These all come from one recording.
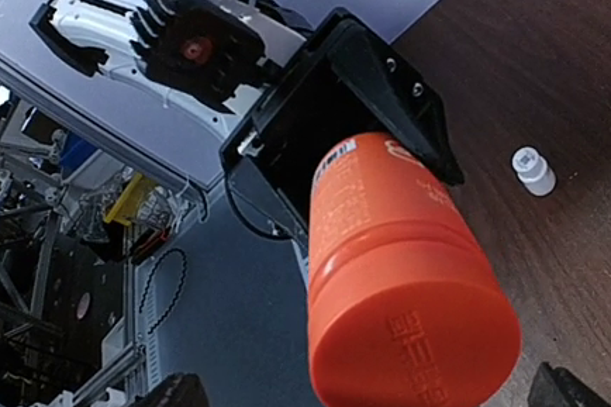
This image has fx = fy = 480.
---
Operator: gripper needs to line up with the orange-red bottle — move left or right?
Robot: right
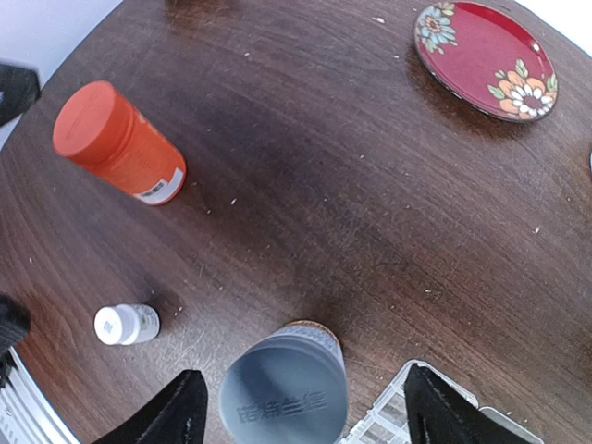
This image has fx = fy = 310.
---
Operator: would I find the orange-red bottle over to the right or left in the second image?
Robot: left
